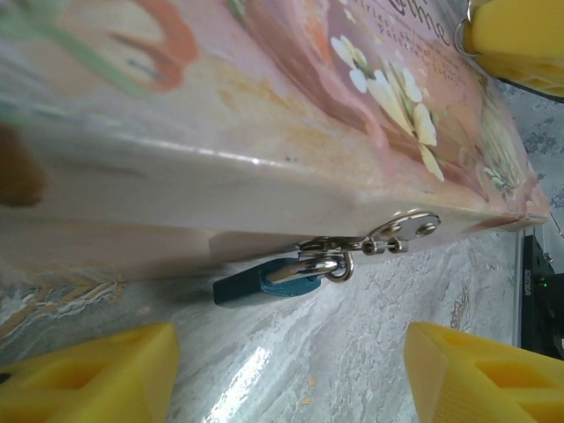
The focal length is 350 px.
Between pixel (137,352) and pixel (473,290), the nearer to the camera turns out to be pixel (137,352).
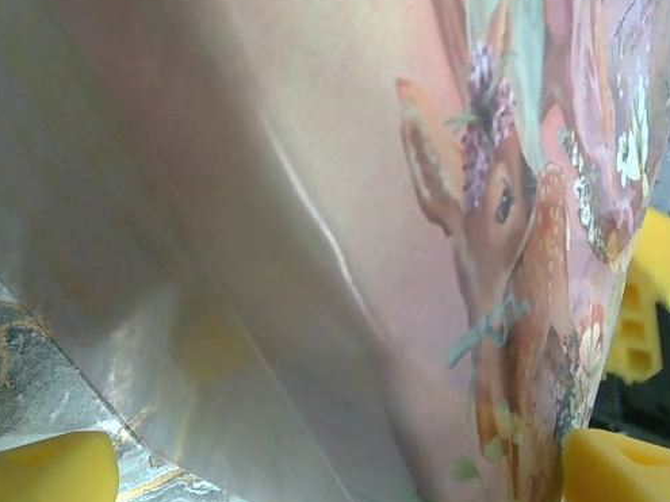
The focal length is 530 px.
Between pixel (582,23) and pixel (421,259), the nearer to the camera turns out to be pixel (421,259).
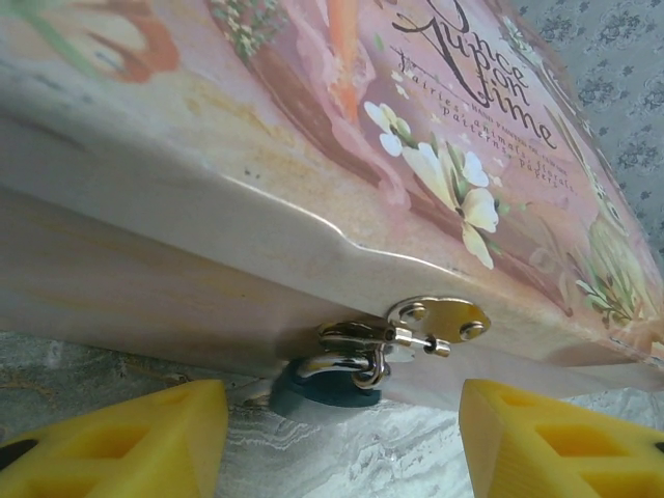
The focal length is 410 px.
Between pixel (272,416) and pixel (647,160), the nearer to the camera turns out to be pixel (272,416).
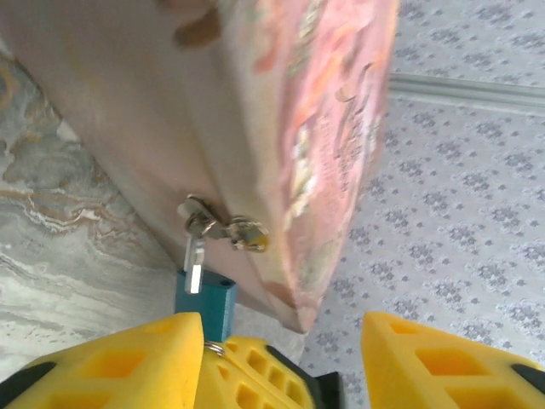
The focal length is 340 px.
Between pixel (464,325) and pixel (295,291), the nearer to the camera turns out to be pixel (295,291).
